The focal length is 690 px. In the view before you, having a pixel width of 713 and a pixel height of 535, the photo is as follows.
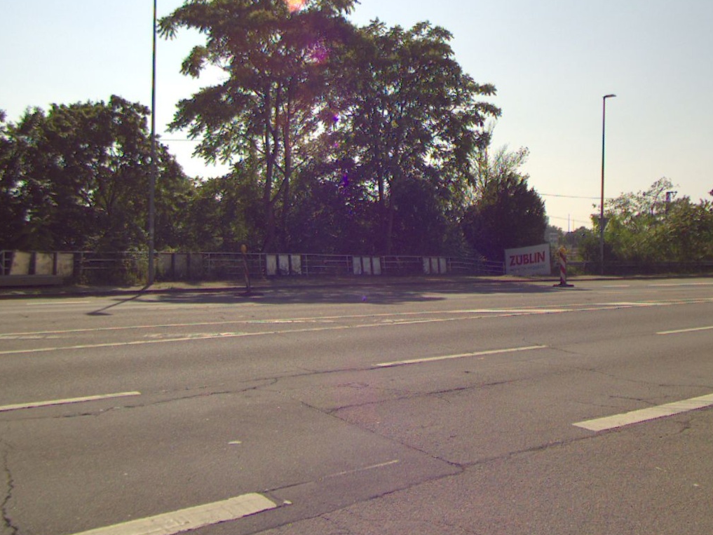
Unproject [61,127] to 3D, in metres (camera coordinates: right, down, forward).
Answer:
(-11.36, -5.17, 26.34)

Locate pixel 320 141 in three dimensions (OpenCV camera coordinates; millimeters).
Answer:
(-2055, -6859, 38986)

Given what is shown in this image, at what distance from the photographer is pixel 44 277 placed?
21.7m

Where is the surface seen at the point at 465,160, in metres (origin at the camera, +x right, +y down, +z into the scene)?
(5.61, -5.25, 35.22)

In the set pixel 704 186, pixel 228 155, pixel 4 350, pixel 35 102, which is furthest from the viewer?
pixel 704 186

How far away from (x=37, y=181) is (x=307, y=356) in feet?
60.1

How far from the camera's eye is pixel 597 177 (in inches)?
1596

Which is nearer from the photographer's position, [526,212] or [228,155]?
[228,155]

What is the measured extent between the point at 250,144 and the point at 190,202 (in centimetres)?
473

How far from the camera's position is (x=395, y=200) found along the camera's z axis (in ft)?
129

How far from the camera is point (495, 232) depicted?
4426cm

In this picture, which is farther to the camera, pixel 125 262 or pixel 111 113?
pixel 111 113

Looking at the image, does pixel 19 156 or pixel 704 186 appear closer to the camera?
pixel 19 156

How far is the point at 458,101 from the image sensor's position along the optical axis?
1428 inches

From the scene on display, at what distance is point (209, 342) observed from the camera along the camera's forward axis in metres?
9.16

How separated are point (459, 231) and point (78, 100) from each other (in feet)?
71.2

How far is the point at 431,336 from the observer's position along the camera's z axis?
1007 centimetres

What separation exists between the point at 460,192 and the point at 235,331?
28.6 m

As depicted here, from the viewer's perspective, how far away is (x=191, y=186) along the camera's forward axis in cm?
3688

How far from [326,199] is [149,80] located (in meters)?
14.3

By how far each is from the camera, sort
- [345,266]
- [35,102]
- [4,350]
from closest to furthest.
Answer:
[4,350] → [35,102] → [345,266]

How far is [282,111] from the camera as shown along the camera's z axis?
120 ft

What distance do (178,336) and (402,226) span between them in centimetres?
2936
